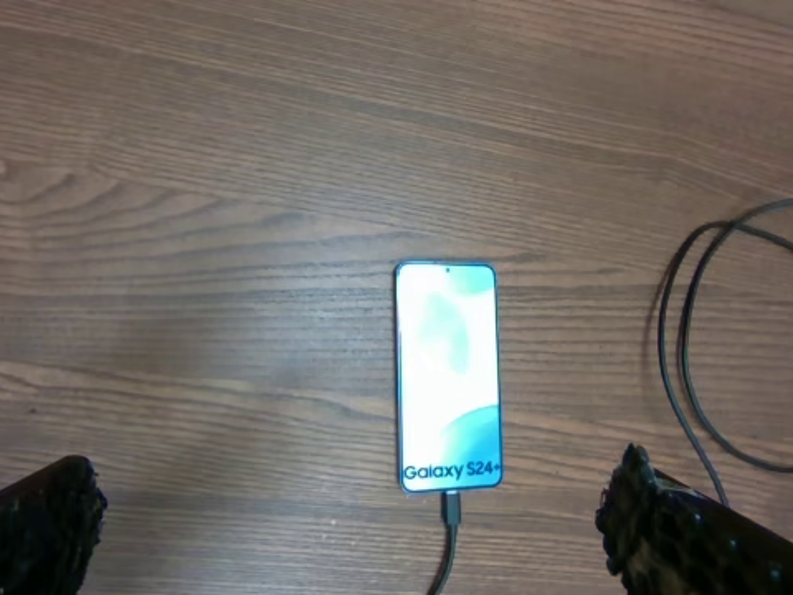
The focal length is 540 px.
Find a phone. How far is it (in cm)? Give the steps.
Location: (450, 422)
Edges: (444, 264), (451, 490)
Size in the image = sqrt((451 - 444)^2 + (490 - 264)^2) = 226 px
True size: about 15.6 cm
Distance from the camera = focal length * true size / size in the image = 540 * 15.6 / 226 = 37.3 cm
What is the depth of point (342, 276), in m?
0.37
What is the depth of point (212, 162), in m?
0.36
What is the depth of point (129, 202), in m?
0.35
